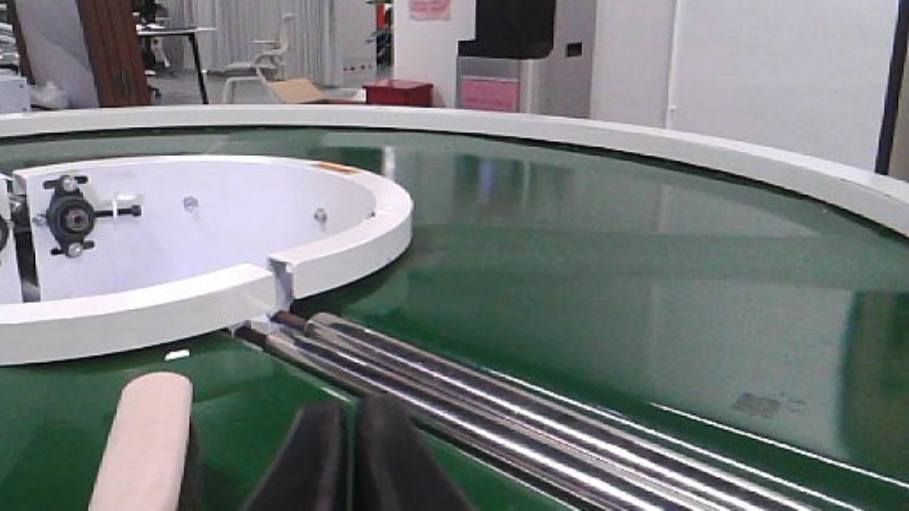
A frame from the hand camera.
the broom @ (129, 495) side relative to gripper (left/right) = Left.
fingers to the broom @ (129, 495) forward along the gripper's pointing direction = 20.1 cm.
Tool tip up/down in camera frame to the broom @ (129, 495) = Down.
